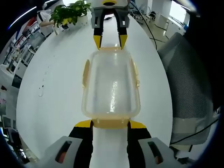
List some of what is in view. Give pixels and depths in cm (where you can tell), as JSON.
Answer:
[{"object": "lidded container", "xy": [110, 86]}, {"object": "end latch", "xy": [110, 122], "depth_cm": 11.0}]

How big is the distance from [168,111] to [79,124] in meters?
0.279

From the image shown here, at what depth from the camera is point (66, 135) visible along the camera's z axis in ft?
0.615

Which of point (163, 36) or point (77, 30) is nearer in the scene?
point (77, 30)

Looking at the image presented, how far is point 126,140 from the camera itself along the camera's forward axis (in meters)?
0.178

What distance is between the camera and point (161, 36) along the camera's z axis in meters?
1.700

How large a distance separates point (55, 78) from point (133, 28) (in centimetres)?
58.8

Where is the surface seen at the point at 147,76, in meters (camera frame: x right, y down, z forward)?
(0.136, -0.037, 0.253)

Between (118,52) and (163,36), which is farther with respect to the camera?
(163,36)

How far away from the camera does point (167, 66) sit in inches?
10.88

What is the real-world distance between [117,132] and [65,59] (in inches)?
15.79

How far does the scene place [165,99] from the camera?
8.46 inches

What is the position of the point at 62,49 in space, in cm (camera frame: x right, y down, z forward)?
(-31.2, -23.6, 36.1)

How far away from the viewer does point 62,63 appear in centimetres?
30.9

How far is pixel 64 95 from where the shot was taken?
0.245 m

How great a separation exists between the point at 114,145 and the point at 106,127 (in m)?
0.132

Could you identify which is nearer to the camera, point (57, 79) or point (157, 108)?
point (157, 108)

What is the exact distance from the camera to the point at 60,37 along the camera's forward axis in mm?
464
